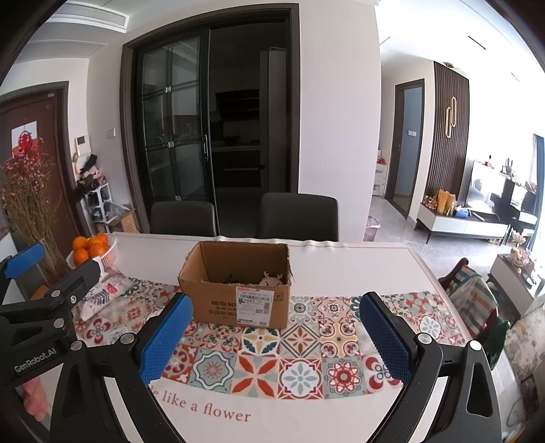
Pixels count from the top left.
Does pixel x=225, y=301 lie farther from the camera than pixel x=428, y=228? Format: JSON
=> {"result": false}
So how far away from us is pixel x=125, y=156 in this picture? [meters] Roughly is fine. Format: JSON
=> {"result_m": 1.5}
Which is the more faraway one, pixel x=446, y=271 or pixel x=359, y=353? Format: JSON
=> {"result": "pixel x=446, y=271"}
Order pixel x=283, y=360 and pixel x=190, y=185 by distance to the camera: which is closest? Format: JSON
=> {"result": "pixel x=283, y=360"}
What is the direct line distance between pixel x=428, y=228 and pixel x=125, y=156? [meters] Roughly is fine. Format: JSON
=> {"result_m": 3.4}
